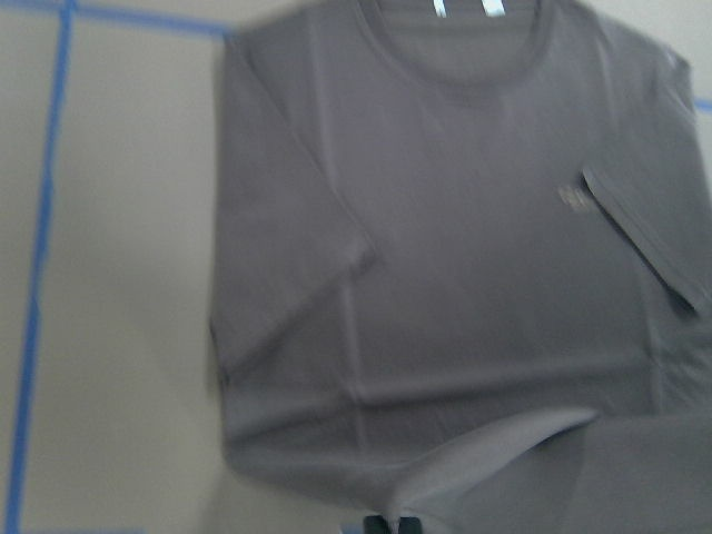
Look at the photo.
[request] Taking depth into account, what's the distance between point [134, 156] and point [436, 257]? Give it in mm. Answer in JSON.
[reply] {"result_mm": 262}
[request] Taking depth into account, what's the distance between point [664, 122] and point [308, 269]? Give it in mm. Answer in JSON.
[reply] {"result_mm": 386}
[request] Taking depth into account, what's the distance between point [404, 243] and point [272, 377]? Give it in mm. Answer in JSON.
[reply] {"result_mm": 158}
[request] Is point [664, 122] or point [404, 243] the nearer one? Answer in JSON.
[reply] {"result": "point [404, 243]"}
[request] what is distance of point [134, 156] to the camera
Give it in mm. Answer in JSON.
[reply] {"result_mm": 412}
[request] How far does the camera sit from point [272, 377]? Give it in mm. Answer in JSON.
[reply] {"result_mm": 412}
